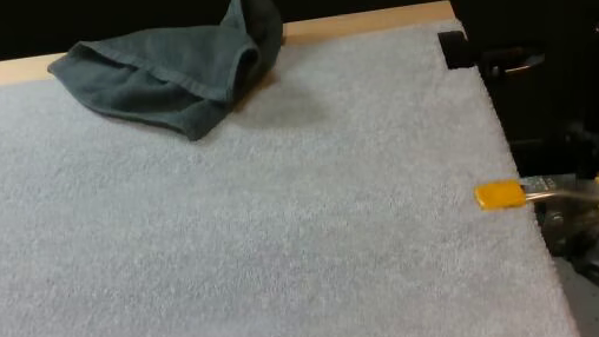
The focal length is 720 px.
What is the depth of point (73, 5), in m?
0.929
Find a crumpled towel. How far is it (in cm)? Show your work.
Position in the image: (175, 70)
Edges: (94, 112), (281, 20)
Size in pixels = √((281 − 94)² + (112 − 20)²) = 208 px
Physical size ≈ 21.6 cm
Distance from the camera = focal length × physical size / size in pixels = 720 × 21.6 / 208 = 74.8 cm
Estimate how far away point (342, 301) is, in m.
0.501
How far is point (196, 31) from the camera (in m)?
0.725
